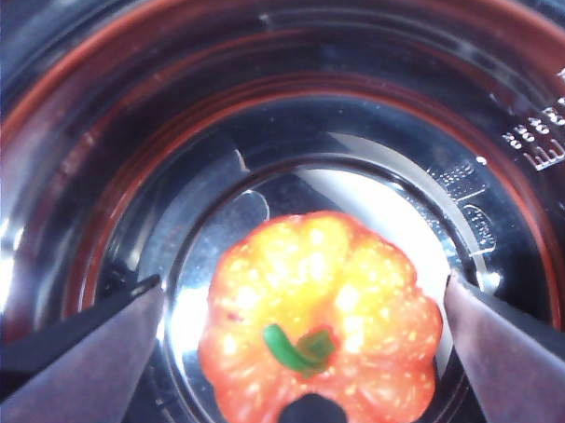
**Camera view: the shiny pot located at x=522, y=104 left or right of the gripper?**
Right

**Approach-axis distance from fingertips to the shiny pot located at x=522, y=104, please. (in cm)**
2.2 cm

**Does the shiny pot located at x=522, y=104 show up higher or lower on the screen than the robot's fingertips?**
Higher

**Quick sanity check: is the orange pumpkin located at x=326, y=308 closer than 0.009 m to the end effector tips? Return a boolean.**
False

